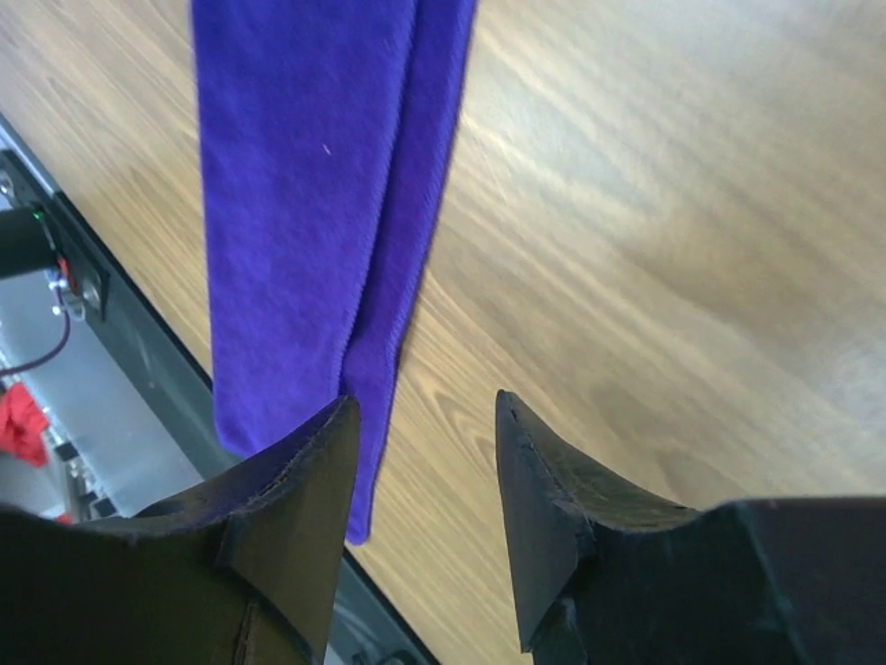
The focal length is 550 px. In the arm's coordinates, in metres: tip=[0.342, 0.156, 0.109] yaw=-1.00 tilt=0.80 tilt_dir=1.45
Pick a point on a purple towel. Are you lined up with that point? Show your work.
Purple towel: pixel (330, 97)
Going straight down, the gripper lands at: (564, 321)
Gap right in the picture ≈ -0.110 m
Gap up in the picture ≈ 0.080 m
Picture right, in the arm's axes = (cos(yaw), sin(yaw)) = (cos(-1.00), sin(-1.00)) = (0.540, -0.841)
Picture up, in the arm's axes = (-sin(yaw), cos(yaw)) = (0.841, 0.540)
Move = gap right × picture right + gap up × picture up = -0.110 × (0.540, -0.841) + 0.080 × (0.841, 0.540) = (0.008, 0.136) m
Goal = tip + move = (0.342, 0.156) + (0.008, 0.136) = (0.350, 0.292) m
Length of the move = √(0.008² + 0.136²) = 0.136 m
Lined up (within 0.02 m)? 0.136 ≥ 0.02, so no
